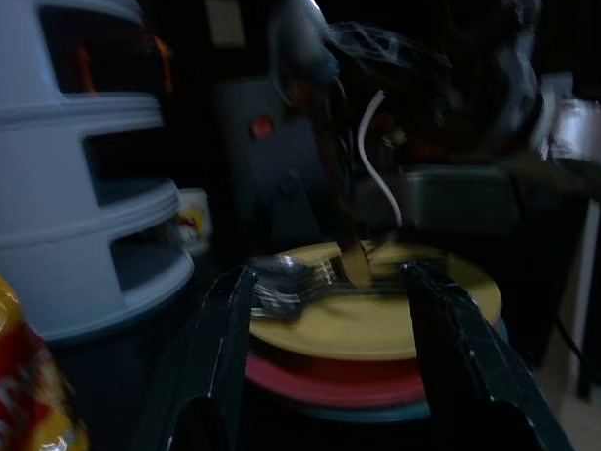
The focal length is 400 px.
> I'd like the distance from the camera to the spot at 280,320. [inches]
12.0 in
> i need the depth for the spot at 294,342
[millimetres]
266 mm
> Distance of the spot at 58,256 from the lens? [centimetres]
35.6 cm
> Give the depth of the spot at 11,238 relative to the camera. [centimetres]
33.9 cm
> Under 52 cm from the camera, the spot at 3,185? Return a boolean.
true
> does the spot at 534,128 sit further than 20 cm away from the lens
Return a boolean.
true
